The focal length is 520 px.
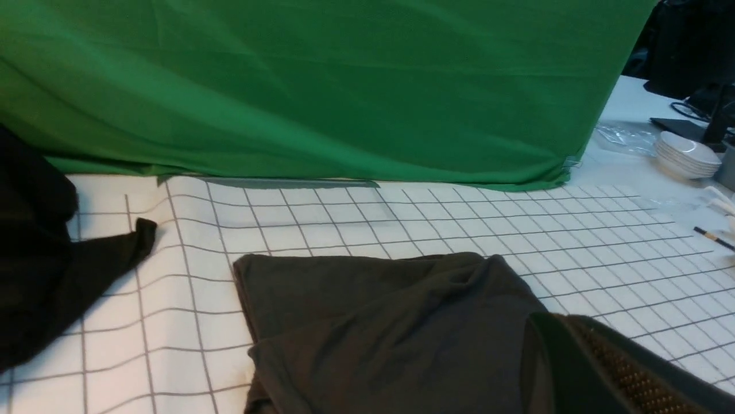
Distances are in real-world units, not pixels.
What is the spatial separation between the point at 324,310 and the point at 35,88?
36.2 cm

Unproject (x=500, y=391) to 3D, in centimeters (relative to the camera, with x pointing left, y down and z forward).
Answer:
(-11.9, 16.1, 47.3)

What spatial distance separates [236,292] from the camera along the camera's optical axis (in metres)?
0.504

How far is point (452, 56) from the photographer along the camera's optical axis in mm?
671

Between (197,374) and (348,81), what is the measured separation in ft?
1.246

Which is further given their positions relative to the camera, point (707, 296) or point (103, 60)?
point (707, 296)

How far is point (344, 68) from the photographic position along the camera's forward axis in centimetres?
62.3

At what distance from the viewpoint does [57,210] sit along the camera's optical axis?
0.466 m

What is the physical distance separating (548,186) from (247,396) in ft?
2.190

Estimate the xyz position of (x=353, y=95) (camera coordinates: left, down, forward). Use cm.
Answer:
(2.0, -14.8, 65.1)

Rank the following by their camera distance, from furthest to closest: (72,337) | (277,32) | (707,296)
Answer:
(707,296)
(277,32)
(72,337)

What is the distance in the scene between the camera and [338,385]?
0.437 m

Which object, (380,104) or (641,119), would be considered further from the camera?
(641,119)

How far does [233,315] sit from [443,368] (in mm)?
200

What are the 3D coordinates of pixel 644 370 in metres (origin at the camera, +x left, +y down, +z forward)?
(-0.048, 0.027, 0.090)

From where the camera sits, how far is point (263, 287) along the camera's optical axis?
0.505 meters

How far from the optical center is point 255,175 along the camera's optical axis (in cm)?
65.8

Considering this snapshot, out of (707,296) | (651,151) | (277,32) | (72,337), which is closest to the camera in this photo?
(72,337)

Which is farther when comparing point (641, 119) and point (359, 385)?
point (641, 119)

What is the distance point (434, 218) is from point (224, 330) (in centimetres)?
34.4

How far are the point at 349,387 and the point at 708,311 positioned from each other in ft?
1.851

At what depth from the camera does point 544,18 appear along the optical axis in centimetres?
68.5

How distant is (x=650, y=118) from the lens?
145.7 centimetres
